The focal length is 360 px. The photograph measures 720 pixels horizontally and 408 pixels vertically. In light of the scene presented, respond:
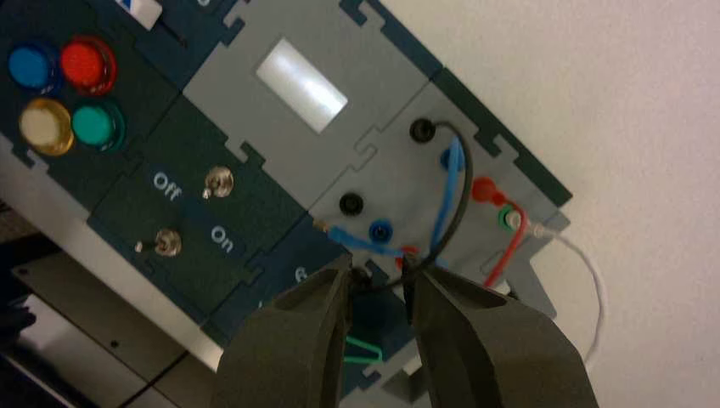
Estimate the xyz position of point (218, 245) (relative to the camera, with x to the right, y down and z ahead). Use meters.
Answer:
(-0.086, 0.027, 0.221)

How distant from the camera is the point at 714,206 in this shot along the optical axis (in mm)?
270

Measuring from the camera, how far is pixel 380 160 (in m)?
0.201

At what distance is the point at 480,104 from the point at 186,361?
52.0 centimetres

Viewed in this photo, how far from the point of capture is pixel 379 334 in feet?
0.726

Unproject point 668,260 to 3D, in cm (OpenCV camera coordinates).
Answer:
(24.3, 4.6, 28.0)

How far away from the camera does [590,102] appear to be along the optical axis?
0.265m

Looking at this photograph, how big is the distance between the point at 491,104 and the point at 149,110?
0.232 metres

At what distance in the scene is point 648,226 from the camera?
0.910 feet

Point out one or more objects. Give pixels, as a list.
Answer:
- black cord (466,196)

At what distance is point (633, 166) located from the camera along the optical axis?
0.886 feet

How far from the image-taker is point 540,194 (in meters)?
0.195

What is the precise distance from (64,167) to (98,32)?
8.5 centimetres

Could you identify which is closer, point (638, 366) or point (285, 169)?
point (285, 169)

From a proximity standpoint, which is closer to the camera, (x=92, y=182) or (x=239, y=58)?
(x=239, y=58)

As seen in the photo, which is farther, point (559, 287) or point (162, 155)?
point (559, 287)

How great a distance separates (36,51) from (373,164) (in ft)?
0.667

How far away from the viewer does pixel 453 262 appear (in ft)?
0.681
